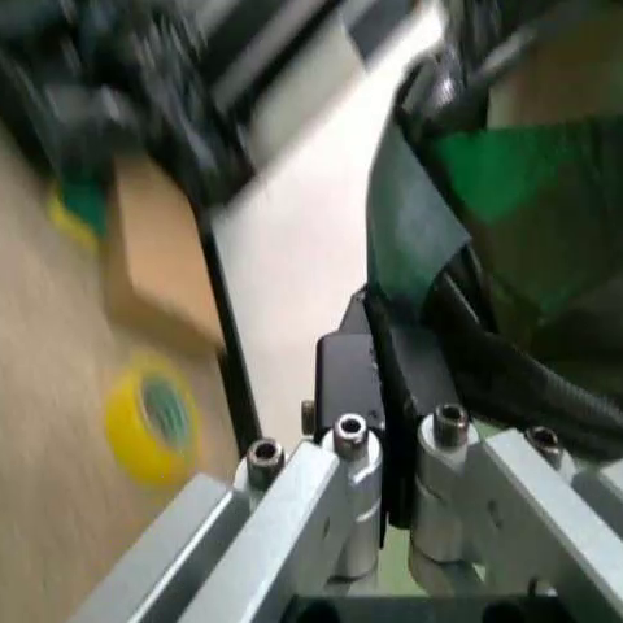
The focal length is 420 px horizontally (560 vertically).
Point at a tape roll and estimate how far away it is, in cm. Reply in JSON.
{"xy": [152, 418], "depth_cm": 51.9}
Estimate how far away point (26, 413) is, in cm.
42.2
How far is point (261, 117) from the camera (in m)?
1.22
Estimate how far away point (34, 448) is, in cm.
41.3
